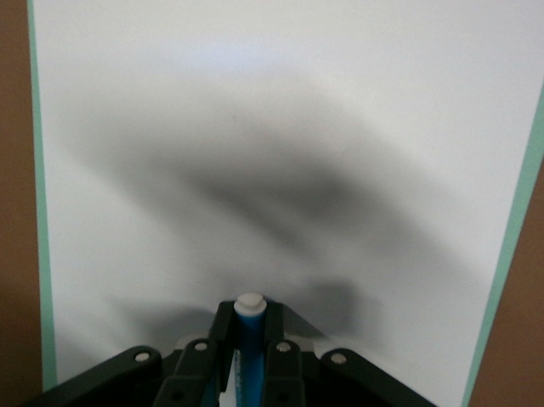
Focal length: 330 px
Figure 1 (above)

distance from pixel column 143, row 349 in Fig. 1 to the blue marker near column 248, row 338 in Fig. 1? 4.6 cm
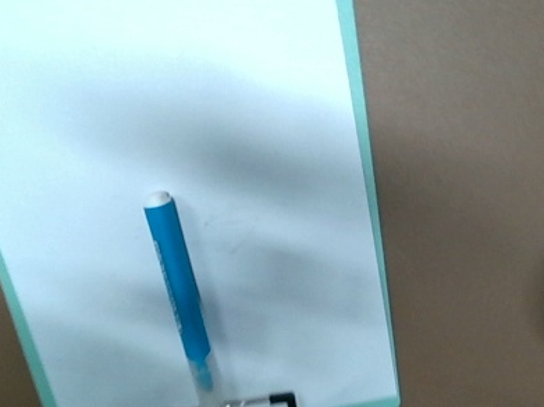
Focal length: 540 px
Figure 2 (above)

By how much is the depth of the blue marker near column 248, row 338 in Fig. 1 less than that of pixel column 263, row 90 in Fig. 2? 13.9 cm
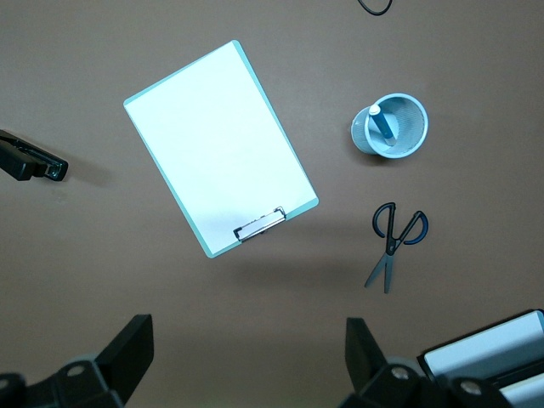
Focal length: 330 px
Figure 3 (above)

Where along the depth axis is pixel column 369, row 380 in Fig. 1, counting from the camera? 9.9 cm
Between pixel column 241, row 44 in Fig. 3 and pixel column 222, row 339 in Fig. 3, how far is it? 52.2 cm
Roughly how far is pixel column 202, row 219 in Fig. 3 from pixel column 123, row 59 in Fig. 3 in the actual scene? 30.2 cm
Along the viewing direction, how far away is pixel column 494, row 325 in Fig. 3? 59.4 cm
